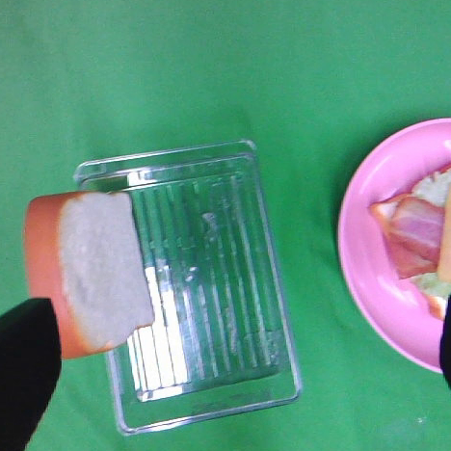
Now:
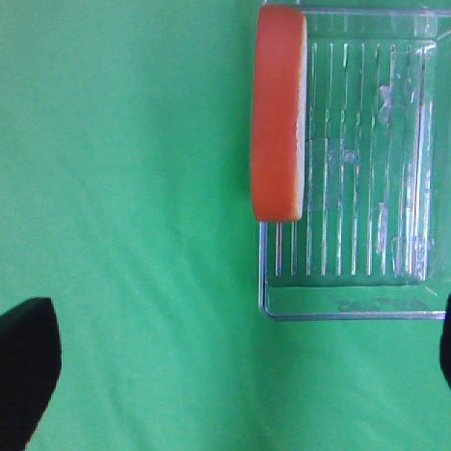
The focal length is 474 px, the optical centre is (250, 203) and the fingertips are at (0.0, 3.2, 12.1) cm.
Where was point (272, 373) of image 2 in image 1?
out of view
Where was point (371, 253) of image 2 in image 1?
[227, 354]
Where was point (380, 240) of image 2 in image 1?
[232, 341]
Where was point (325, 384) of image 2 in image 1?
out of view
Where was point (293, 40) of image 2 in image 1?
[52, 223]
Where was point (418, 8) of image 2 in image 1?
[204, 158]
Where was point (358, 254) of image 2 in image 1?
[216, 357]
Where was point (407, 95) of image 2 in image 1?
[228, 216]
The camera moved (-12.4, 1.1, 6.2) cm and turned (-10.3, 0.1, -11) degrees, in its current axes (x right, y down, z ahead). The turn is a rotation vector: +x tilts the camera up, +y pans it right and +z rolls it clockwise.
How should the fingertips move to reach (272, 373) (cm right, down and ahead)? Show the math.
Same point in image 1: out of view, so can't triangulate
Estimated depth ≈ 34.9 cm
Right of the camera = (x − centre x) × depth / focal length = (272 − 250) × 34.9 / 474 = 1.6 cm
Down from the camera = (y − centre y) × depth / focal length = (373 − 203) × 34.9 / 474 = 12.5 cm
Offset = (right, down, depth) − fingertips = (1.6, 12.5, 34.9) − (0.0, 3.2, 12.1) = (1.6, 9.3, 22.8) cm
Would the fingertips close on that exact spot? no
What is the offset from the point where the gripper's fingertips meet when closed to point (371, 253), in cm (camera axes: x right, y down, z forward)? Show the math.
Same point in image 1: (227, 354)
Lens distortion: small
Corrected for the turn = (227, 354) rotated by (10.3, -0.1, 11) degrees = (208, 258)
Shift in x = 208 − 371 = -163 px
Pixels from centre = 208 − 250 = -42 px
Depth = (focal length × move right − pixels from centre × move ahead) / shift = (474 × (-12.4) − (-42) × 6.2) / (-163) = (-5877.6 − (-260.4)) / (-163) = -5617.2 / (-163) = 34.5 cm
Right of the camera = (x − centre x) × depth / focal length = (371 − 250) × 34.5 / 474 = 8.8 cm
Down from the camera = (y − centre y) × depth / focal length = (253 − 203) × 34.5 / 474 = 3.6 cm
Offset = (right, down, depth) − fingertips = (8.8, 3.6, 34.5) − (0.0, 3.2, 12.1) = (8.8, 0.4, 22.4) cm
Would the fingertips close on that exact spot? no
